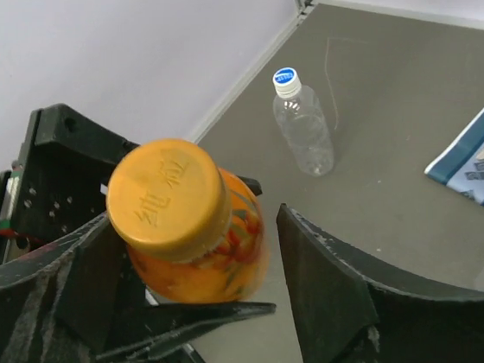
What's the horizontal offset of the squat orange bottle at (187, 218) from the tool tip in this view, in mm? Reply in plain English.
=> Should be 4 mm to the left.
What's the horizontal offset of the white bottle cap at (287, 84) from the tool tip in this view, in mm? Reply in plain English.
=> Should be 97 mm to the right.
Could you estimate how far the white bottle cap at (287, 84) is from the camera, in mm? Reply in plain English.
=> Somewhere near 413 mm.
